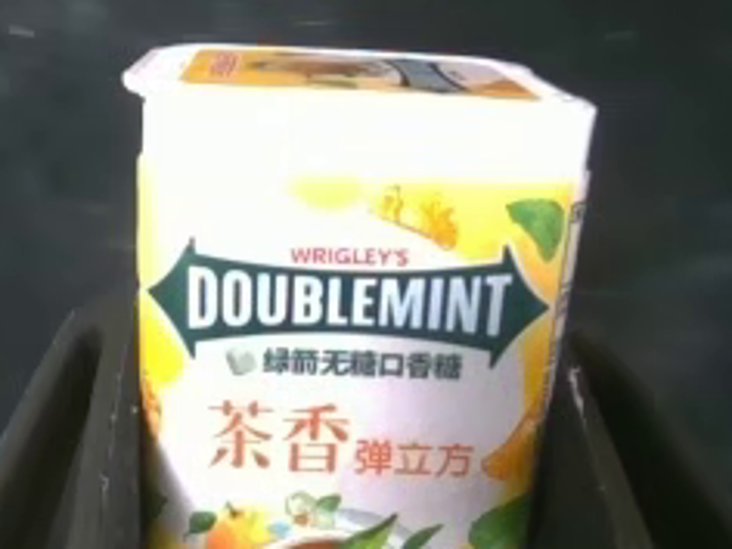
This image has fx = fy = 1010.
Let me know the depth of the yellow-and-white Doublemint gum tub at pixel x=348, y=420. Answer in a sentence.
The distance between the camera and the yellow-and-white Doublemint gum tub at pixel x=348, y=420 comes out to 11.2 centimeters.
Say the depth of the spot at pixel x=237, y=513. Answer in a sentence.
The depth at the spot at pixel x=237, y=513 is 11.4 centimeters.
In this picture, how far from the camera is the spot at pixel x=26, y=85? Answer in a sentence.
The spot at pixel x=26, y=85 has a depth from the camera of 17.0 centimeters.
